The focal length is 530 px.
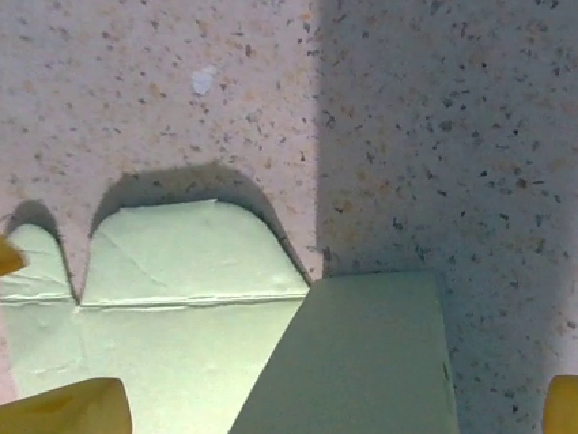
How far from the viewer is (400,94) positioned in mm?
164

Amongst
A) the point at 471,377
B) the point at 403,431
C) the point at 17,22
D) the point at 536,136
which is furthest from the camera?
the point at 17,22

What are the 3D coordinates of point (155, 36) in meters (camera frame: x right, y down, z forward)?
(-0.046, -0.062, 0.185)

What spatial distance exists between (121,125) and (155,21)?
3.9 centimetres

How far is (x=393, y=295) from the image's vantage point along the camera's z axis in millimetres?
157

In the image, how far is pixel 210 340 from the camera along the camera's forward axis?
205 mm

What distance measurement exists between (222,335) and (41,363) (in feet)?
0.287

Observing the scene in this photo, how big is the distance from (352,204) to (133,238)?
0.085m

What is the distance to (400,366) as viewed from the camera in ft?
0.373

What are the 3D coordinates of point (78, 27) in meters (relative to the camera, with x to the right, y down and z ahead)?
(-0.075, -0.067, 0.193)

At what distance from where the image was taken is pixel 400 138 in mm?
167

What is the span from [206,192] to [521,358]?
0.122m

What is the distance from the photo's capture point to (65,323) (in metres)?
0.225

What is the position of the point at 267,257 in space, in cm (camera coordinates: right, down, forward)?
(-0.7, 1.4, 19.0)

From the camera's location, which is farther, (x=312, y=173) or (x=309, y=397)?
(x=312, y=173)

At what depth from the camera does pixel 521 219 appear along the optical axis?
6.36 inches

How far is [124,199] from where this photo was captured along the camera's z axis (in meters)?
0.203

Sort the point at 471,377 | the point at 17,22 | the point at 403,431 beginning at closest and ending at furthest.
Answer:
the point at 403,431
the point at 471,377
the point at 17,22

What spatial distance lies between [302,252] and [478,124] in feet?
0.237

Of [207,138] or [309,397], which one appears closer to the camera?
[309,397]

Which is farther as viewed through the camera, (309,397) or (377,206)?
(377,206)

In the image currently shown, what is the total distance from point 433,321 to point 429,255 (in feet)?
0.134

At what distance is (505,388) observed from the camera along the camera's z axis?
17.5 cm
